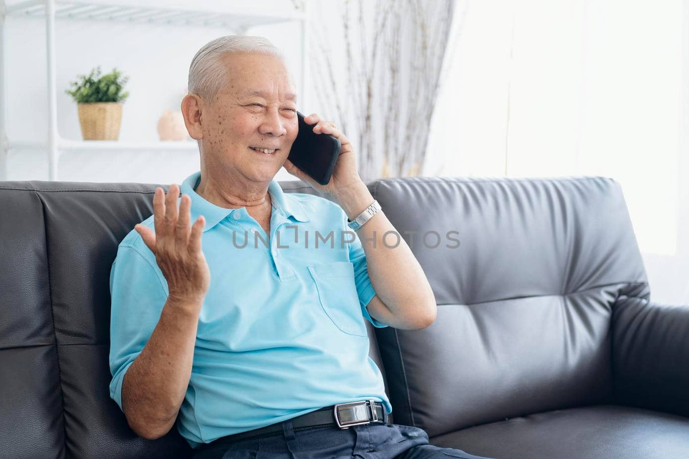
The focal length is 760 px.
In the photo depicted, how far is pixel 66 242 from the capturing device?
141 centimetres

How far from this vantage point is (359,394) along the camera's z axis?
4.52 ft

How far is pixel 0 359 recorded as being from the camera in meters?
1.32

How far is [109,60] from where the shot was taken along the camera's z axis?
121 inches

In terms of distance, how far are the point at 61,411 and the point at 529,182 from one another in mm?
1272

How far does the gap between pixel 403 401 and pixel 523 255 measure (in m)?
0.51

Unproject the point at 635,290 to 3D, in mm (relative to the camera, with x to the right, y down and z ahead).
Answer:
(774, 162, 2024)

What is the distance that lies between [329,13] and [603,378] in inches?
89.7

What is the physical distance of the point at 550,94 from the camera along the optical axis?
2.98 metres

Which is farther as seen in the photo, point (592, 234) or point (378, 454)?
point (592, 234)

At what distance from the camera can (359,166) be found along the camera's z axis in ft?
12.0

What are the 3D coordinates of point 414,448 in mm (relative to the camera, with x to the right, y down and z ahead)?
(128, 399, 1381)

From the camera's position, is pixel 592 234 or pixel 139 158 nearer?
pixel 592 234

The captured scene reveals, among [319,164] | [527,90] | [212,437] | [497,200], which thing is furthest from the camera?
[527,90]

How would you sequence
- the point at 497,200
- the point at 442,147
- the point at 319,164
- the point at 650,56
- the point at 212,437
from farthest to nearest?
the point at 442,147
the point at 650,56
the point at 497,200
the point at 319,164
the point at 212,437

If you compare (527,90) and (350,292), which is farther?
(527,90)

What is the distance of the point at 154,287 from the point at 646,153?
1878 millimetres

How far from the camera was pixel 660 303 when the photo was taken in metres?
2.01

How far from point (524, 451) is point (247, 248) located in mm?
685

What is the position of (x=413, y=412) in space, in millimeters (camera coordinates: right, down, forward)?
(150, 398, 1652)

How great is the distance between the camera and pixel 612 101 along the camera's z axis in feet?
8.83

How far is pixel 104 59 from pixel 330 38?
1.07 m

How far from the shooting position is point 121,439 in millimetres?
1351
